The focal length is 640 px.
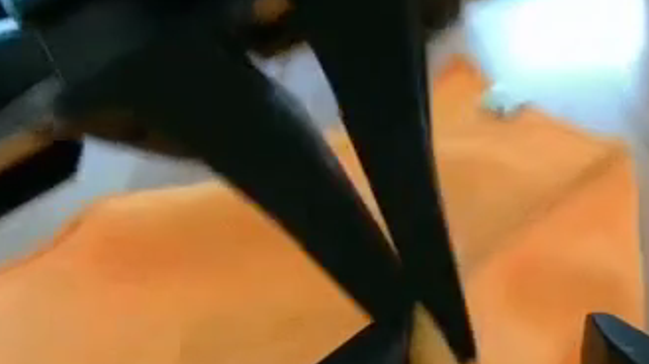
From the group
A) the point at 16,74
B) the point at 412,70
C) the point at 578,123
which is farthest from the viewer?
the point at 578,123

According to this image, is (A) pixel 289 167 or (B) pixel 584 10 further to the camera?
(B) pixel 584 10

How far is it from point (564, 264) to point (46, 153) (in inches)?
5.62

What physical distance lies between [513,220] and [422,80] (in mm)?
113

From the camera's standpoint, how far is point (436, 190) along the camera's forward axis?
0.117 meters

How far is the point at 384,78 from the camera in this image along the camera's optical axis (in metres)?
0.113

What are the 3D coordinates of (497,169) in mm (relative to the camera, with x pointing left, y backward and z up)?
(-67, -243, 5)

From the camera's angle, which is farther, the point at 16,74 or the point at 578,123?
the point at 578,123

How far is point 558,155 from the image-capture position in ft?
0.799

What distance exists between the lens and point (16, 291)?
29.7 cm

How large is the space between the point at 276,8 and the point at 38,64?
0.163 ft

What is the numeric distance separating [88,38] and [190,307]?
0.491ft

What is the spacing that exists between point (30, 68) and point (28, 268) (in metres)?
0.198

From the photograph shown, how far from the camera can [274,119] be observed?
118 mm

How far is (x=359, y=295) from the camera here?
12.4 cm

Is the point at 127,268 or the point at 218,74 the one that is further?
the point at 127,268

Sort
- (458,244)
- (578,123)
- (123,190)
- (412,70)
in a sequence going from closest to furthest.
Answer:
(412,70) < (458,244) < (578,123) < (123,190)

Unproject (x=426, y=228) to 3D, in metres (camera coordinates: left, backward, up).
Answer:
(-0.019, -0.117, -0.009)

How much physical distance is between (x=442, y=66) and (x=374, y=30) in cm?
24.0

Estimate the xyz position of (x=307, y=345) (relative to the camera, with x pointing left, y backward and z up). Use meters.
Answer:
(0.005, -0.213, -0.054)

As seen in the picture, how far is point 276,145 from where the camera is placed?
0.119 metres

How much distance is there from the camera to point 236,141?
119mm

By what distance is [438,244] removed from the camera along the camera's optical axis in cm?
11.8
